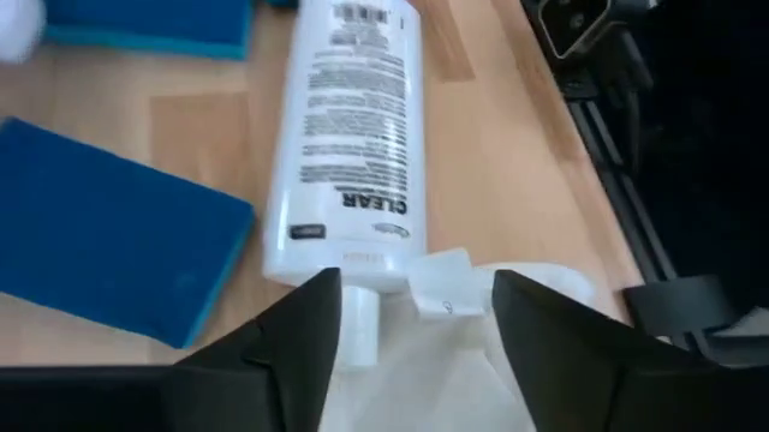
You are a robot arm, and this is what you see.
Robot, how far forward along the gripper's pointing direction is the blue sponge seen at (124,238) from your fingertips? 1.7 in
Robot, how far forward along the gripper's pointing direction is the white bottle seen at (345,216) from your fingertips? 1.9 in
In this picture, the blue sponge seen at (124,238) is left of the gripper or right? Left
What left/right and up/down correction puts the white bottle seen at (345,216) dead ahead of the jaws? Left: 1.0 in, up: 0.2 in
